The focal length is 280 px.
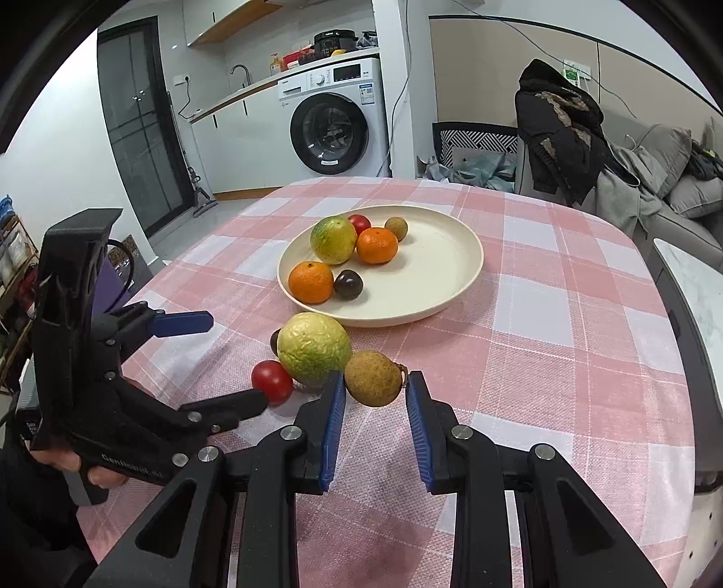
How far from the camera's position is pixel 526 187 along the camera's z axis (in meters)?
0.852

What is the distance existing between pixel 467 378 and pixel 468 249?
0.445 ft

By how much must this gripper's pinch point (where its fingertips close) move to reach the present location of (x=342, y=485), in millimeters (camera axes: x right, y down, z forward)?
(-20, 61, 6)

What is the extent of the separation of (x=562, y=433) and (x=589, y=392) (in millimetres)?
43

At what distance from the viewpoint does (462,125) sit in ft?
4.458

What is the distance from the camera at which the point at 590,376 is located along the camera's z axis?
15.8cm

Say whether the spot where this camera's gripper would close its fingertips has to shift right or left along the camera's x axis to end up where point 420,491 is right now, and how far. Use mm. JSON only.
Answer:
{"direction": "right", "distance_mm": 24}

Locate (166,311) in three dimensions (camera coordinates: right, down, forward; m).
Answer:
(-0.261, -0.003, 0.276)

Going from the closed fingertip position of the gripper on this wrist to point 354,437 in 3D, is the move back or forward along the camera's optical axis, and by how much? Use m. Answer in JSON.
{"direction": "forward", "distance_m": 0.029}

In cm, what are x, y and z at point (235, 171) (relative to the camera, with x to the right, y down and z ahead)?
(-111.7, -113.5, 180.0)

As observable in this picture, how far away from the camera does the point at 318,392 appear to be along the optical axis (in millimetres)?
183

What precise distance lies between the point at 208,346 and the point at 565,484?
0.273m

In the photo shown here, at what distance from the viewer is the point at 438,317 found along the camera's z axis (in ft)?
0.726

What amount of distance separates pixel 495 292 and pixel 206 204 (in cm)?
263.6

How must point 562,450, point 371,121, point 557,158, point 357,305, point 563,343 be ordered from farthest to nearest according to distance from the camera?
1. point 371,121
2. point 557,158
3. point 357,305
4. point 563,343
5. point 562,450

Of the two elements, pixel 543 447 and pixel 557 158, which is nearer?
pixel 543 447

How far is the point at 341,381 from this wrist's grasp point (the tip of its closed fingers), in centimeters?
2.2

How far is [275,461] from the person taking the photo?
0.066m

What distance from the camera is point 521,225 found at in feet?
1.059

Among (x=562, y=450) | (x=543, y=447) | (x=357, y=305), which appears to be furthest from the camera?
(x=357, y=305)

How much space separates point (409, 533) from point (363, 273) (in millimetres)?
223

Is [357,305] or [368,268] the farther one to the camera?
[368,268]

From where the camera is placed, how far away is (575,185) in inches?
27.50

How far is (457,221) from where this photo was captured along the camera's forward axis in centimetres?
27.8

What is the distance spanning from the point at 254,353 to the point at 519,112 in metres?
1.133

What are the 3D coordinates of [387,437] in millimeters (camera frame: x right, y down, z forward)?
(8, 74, 156)
